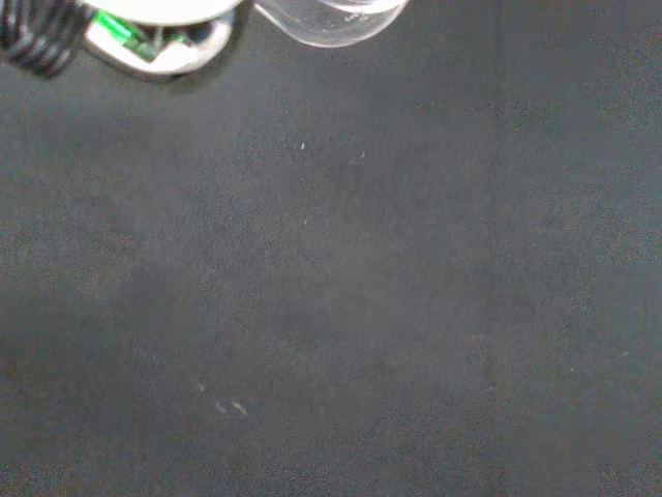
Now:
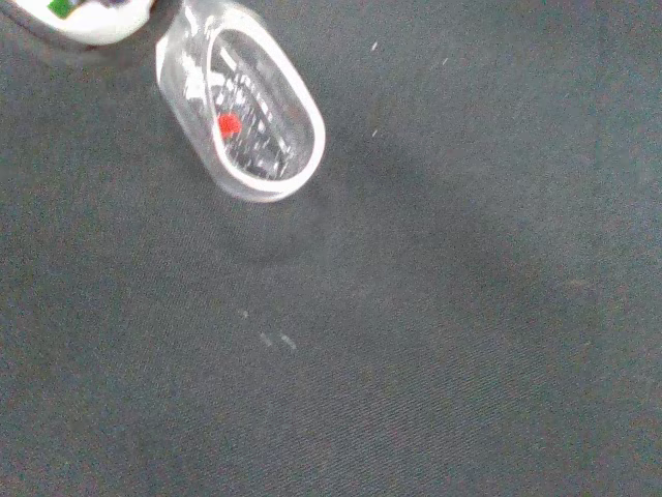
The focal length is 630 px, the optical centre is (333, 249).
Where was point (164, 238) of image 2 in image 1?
[131, 325]
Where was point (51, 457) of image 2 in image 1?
out of view
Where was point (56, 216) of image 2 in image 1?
[37, 314]
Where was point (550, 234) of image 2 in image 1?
[460, 295]
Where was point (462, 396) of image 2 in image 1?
[389, 441]
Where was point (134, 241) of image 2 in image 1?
[106, 330]
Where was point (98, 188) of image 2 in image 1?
[72, 286]
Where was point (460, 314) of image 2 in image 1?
[386, 370]
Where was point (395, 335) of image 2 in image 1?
[332, 394]
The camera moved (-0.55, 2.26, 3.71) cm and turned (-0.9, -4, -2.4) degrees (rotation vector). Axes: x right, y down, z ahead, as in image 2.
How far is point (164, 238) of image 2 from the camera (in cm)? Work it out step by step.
Same point in image 1: (131, 325)
Lens distortion: small
With the camera's turn undone = (131, 325) rotated by (0.9, 4, 2.4) degrees = (176, 306)
Parallax in y = 306 - 238 = 68 px
Pixels from centre = 306 - 249 = 57 px
Depth = (focal length * move down - pixels from centre * move ahead) / parallax = (630 * 2.26 - 57 * 3.71) / 68 = (1423.8 - 211.47) / 68 = 1212.33 / 68 = 17.8 cm
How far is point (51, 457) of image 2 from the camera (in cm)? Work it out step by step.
Same point in image 1: out of view, so can't triangulate
Depth ~ 15.2 cm
